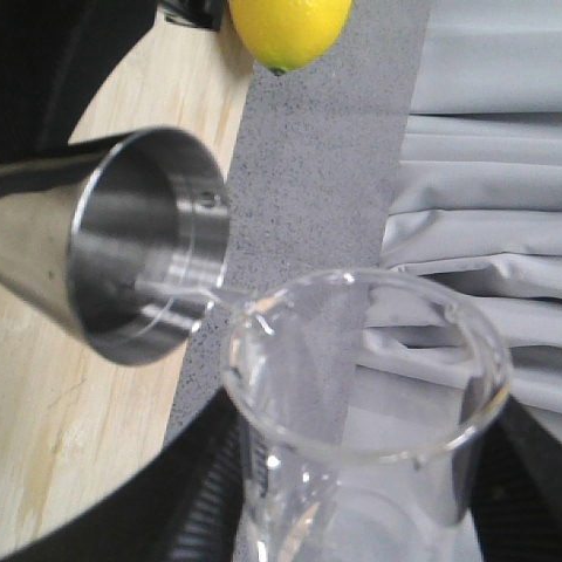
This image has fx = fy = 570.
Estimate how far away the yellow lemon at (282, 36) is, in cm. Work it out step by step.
Physical size ~ 5.1 cm
Edges: (239, 36), (338, 36)
Apparent size = 338 - 239 = 99 px
Distance from the camera = focal length * physical size / apparent size = 570 * 5.1 / 99 = 29.4 cm
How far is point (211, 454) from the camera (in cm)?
8.7
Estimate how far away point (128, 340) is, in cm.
12.1
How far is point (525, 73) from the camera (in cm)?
61.3
